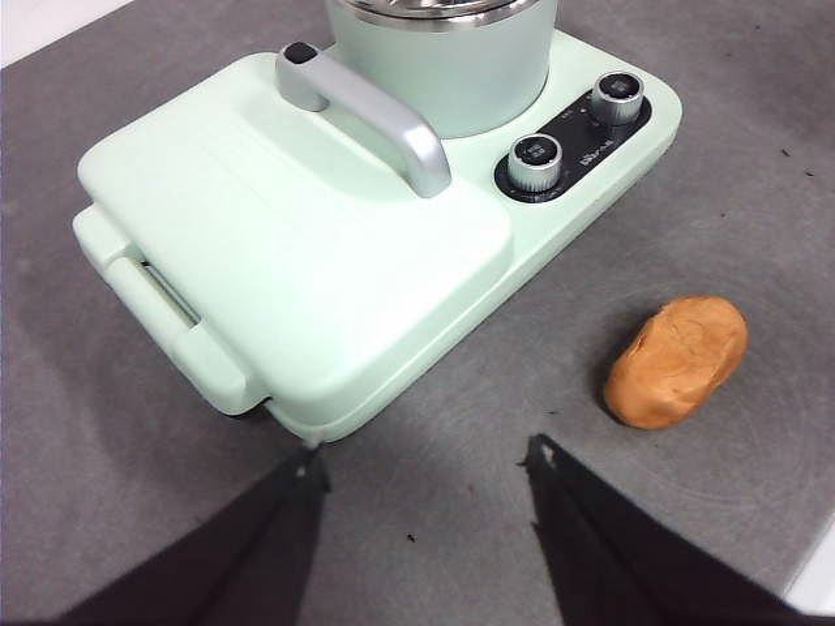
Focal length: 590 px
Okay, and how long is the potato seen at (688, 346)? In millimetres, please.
90 millimetres
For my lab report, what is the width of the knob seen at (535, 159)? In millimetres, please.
32 millimetres
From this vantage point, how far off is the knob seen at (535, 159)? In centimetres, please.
37.0 centimetres
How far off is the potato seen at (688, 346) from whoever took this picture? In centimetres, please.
32.7 centimetres
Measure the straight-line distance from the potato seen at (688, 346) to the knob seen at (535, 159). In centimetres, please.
14.3 centimetres
